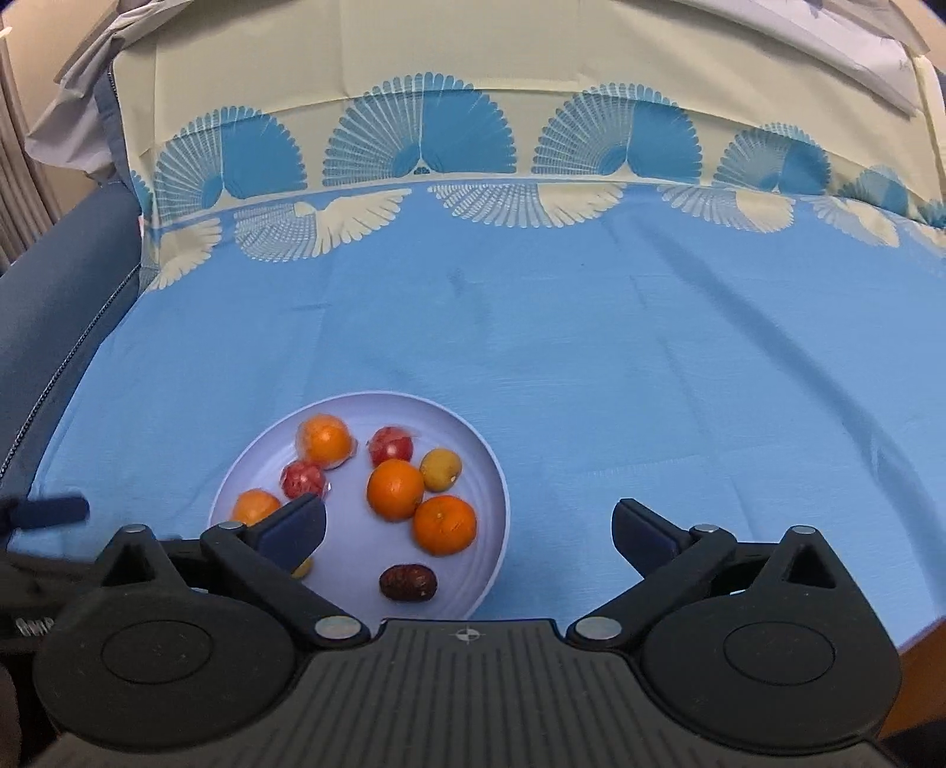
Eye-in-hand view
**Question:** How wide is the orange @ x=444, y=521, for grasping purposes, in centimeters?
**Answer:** 4 cm or so.

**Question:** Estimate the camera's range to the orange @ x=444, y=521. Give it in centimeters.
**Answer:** Estimated at 24 cm.

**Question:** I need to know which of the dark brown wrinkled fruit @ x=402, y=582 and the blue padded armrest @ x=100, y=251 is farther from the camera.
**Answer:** That's the blue padded armrest.

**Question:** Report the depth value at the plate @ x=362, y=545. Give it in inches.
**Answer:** Looks like 10 in.

